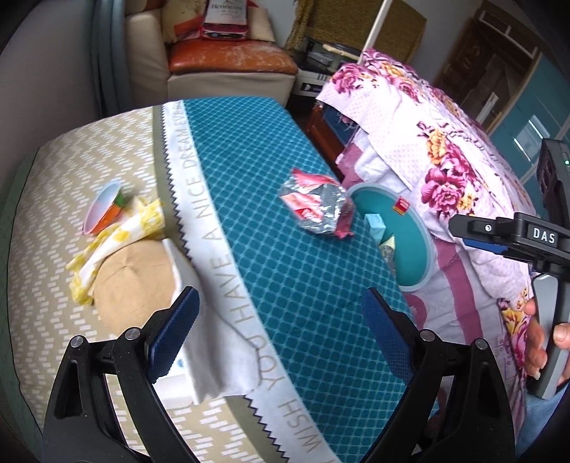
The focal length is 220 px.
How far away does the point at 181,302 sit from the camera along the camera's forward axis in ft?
0.299

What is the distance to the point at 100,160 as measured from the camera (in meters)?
0.231

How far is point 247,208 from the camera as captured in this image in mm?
251

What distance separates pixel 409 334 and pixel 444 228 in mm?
456

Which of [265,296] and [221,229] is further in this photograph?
[221,229]

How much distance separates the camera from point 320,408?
0.157m

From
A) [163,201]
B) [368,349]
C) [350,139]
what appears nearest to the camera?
[368,349]

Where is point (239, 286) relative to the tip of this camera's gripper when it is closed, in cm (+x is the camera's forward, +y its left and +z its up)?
(7.3, 3.7, -1.8)

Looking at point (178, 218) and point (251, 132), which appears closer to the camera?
point (178, 218)

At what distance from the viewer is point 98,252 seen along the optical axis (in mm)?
144

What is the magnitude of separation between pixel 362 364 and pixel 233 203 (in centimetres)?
23.2

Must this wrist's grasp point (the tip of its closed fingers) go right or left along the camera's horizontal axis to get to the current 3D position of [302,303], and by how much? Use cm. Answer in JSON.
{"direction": "right", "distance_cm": 2.4}

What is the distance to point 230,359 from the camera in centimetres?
16.3

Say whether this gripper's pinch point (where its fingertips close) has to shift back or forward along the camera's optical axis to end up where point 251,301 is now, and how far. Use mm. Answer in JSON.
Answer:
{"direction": "forward", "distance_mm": 68}

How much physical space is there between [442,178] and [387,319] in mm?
484

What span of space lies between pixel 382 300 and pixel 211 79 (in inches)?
42.06

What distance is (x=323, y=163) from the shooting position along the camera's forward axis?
322mm

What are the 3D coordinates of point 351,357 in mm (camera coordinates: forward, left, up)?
(191, -75, -129)

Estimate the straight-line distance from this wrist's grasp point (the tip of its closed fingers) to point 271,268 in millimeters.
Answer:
91

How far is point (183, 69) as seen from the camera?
700 mm

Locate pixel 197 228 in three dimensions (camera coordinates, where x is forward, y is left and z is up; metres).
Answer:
(0.223, 0.086, 0.003)

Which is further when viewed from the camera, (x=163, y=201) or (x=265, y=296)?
(x=163, y=201)

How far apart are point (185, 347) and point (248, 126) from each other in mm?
328

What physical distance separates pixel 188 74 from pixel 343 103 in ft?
2.247

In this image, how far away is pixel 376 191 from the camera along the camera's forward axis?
0.433 metres

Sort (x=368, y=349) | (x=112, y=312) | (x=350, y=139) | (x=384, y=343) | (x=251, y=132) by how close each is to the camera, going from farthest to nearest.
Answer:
(x=350, y=139) > (x=251, y=132) > (x=368, y=349) > (x=112, y=312) > (x=384, y=343)

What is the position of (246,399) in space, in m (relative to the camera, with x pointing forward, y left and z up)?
(0.150, 0.028, -0.147)
